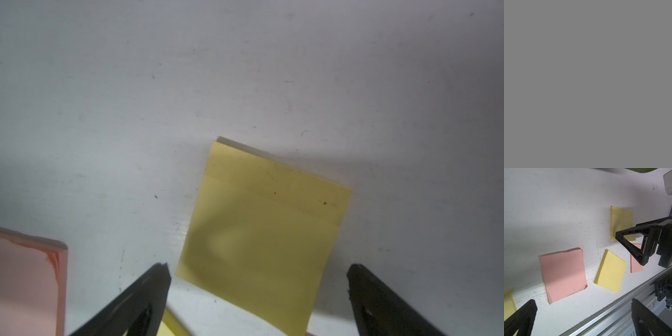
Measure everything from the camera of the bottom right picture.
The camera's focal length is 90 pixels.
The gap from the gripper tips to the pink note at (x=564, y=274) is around 86 mm.
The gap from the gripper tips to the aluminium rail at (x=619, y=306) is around 197 mm.
